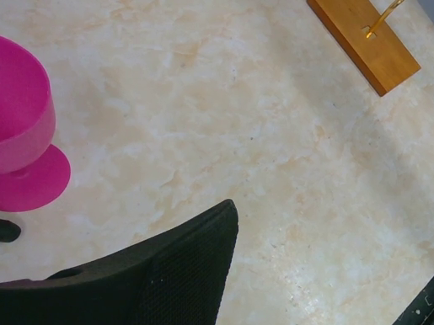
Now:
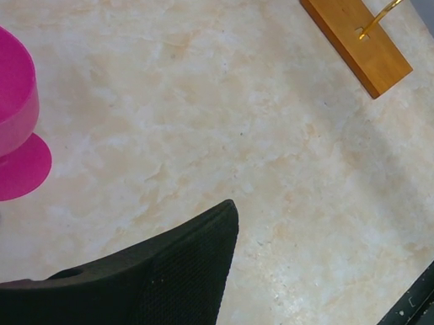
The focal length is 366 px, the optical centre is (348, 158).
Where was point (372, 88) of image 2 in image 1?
[379, 86]
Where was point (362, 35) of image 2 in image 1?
[369, 34]
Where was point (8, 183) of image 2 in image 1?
[31, 194]
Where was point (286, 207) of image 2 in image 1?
[298, 209]
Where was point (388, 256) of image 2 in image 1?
[403, 255]
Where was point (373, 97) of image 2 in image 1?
[381, 95]
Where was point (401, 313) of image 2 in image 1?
[417, 312]
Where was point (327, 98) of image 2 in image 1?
[335, 99]
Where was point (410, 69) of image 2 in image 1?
[418, 67]
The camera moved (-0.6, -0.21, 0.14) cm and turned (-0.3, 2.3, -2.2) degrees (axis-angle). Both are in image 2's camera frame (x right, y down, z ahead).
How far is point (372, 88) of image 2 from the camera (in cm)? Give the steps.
In image 1: (379, 86)
Lens distortion: small
With the camera's turn undone = (379, 86) rotated by (0.3, -2.3, 2.2) degrees = (367, 85)
Parallax in x = 367 − 372 = -5 px, too small to triangulate
Estimated depth ≈ 62.4 cm
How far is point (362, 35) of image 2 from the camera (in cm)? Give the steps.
In image 1: (369, 34)
Lens distortion: small
With the camera's turn undone = (369, 34) rotated by (0.3, -2.3, 2.2) degrees = (359, 33)
Parallax in x = 359 − 362 = -3 px, too small to triangulate
Estimated depth ≈ 64.8 cm
